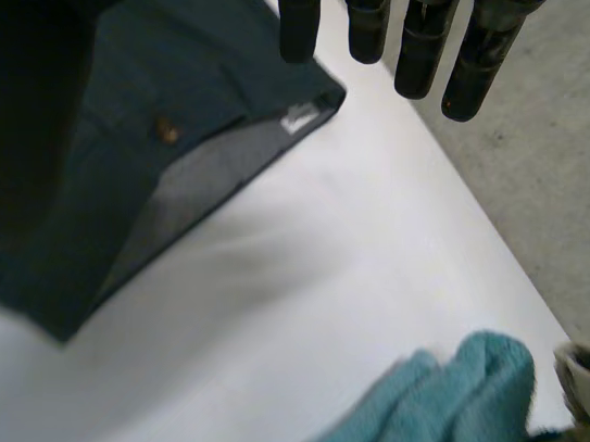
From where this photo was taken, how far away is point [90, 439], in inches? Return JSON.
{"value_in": 7.0}
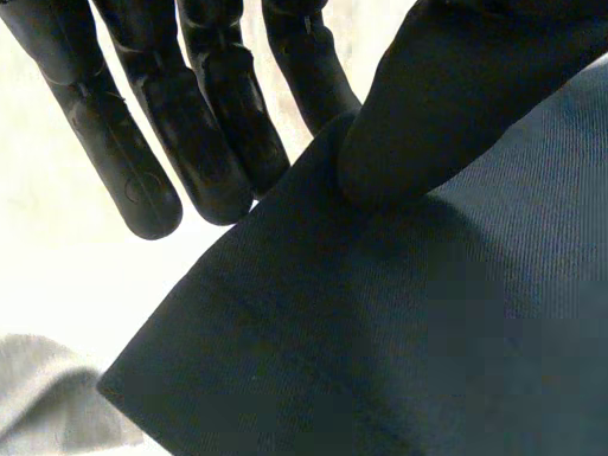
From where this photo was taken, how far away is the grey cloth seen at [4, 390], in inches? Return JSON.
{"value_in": 12.7}
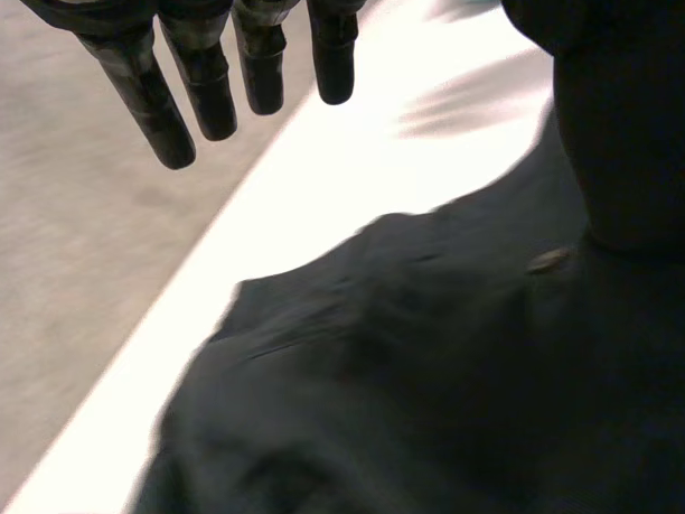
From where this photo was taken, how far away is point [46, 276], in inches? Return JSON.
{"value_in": 24.8}
